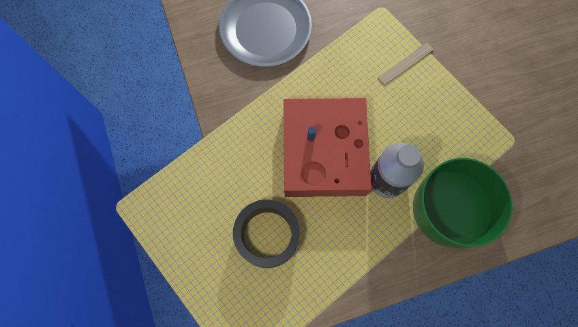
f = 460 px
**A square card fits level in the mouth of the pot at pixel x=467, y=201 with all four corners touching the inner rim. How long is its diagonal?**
128 mm.

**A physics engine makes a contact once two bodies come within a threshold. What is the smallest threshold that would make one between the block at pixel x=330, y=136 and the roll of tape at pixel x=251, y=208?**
19 mm.

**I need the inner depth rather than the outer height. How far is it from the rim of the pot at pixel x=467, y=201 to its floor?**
62 mm.

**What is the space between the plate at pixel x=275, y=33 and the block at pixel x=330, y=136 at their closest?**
78 mm.

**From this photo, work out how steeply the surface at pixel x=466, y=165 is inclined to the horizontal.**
88 degrees.

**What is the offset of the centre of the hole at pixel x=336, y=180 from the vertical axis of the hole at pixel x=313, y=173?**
38 mm.

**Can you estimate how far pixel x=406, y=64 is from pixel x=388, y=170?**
254 mm.

